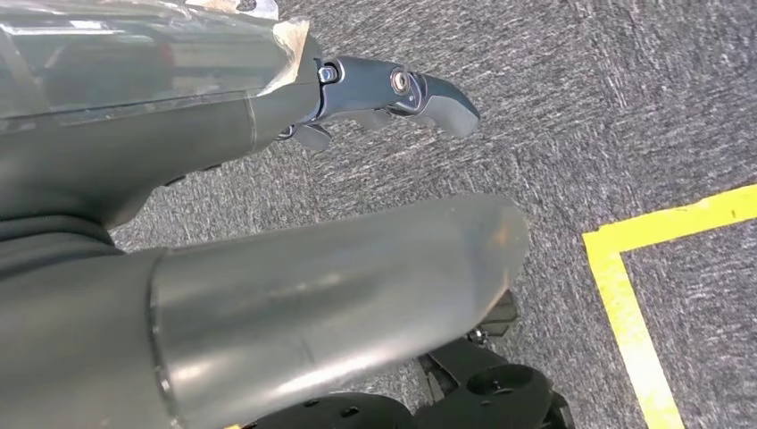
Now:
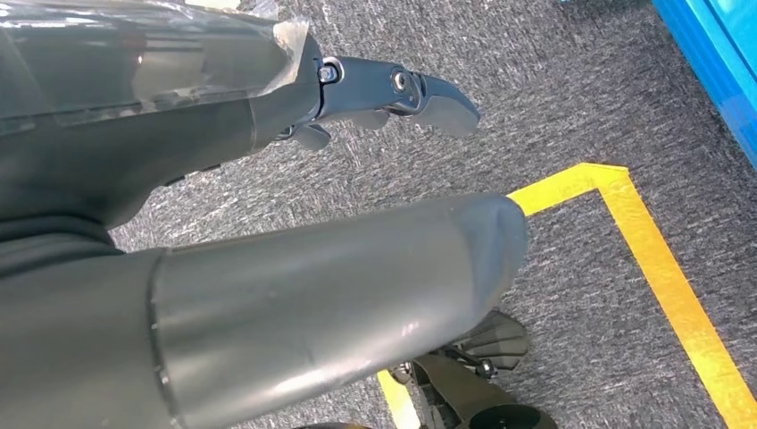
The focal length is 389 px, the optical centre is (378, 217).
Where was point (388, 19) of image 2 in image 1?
out of view
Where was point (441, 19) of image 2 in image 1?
out of view
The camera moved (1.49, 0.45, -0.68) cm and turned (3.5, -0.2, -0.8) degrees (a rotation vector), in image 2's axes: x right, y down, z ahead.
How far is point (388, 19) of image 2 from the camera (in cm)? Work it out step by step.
Match in image 1: out of view, so can't triangulate
Depth ~ 28.2 cm
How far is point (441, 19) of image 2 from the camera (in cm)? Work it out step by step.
Match in image 1: out of view, so can't triangulate
Depth ~ 27.1 cm
